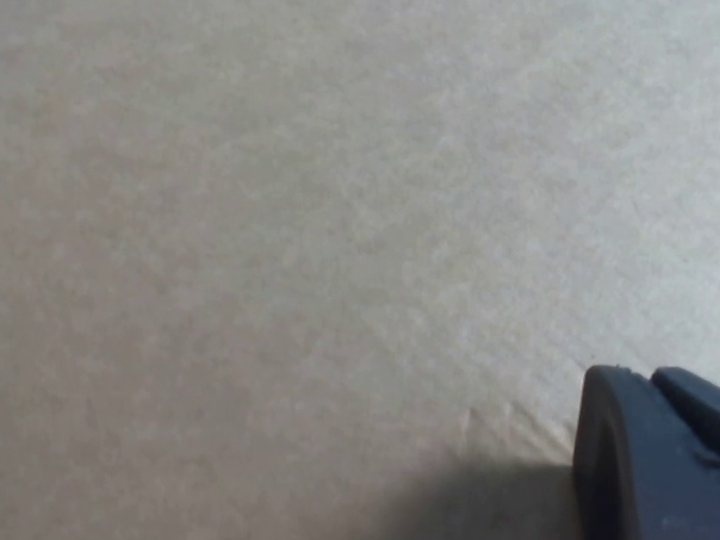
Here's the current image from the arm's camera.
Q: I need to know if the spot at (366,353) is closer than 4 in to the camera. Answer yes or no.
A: No.
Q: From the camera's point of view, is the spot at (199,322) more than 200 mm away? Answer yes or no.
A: No.
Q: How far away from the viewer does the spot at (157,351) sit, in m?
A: 0.125 m.
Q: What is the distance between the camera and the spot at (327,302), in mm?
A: 135 mm.
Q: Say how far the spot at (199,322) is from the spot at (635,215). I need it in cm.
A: 9.5 cm.
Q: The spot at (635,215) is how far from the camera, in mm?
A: 158 mm.
